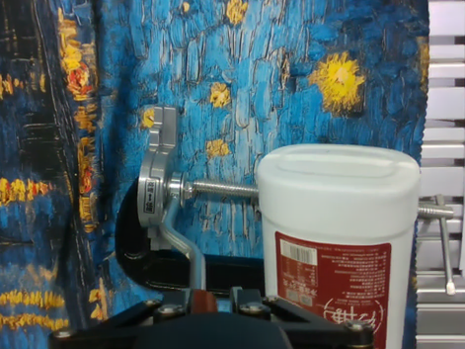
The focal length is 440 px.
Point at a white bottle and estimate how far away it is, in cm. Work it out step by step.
Location: (339, 191)
Opposite edges: (263, 238), (410, 255)
Apparent span = √((410 − 263)² + (255 − 238)²) = 148 px
True span ≈ 11.8 cm
Distance from the camera = focal length × true span ÷ apparent span = 440 × 11.8 ÷ 148 = 35.1 cm
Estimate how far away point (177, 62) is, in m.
0.443
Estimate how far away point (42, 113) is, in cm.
46.2
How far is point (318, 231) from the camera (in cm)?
34.7
